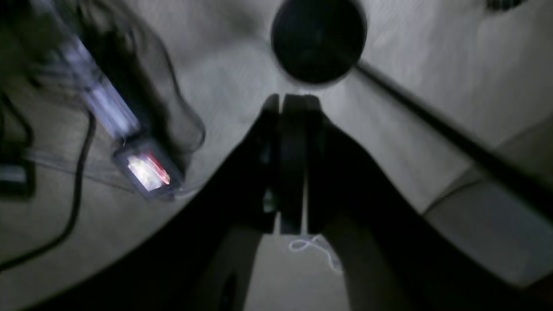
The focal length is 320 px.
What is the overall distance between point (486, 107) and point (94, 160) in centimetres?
40.6

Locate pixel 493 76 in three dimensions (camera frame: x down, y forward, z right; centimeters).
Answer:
(-8.3, 31.2, 22.7)

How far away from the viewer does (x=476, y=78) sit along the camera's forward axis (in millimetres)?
311

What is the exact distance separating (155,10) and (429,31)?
237 mm

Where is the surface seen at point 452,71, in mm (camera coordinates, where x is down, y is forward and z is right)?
(-84, 305, 178)

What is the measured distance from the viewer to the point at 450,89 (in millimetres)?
313

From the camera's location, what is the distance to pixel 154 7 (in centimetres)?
24.7

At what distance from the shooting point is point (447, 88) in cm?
31.3

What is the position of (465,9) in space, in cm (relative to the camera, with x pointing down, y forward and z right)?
(-13.4, 27.5, 17.4)

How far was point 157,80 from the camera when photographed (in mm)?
276

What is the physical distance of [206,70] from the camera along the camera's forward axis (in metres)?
0.28

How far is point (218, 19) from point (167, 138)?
0.12 meters

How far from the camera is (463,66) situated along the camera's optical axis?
302 mm

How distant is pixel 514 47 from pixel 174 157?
356 mm

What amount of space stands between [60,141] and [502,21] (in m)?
0.43

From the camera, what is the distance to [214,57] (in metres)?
0.27

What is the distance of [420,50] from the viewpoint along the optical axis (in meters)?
0.29

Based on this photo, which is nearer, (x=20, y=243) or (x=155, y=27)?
(x=155, y=27)
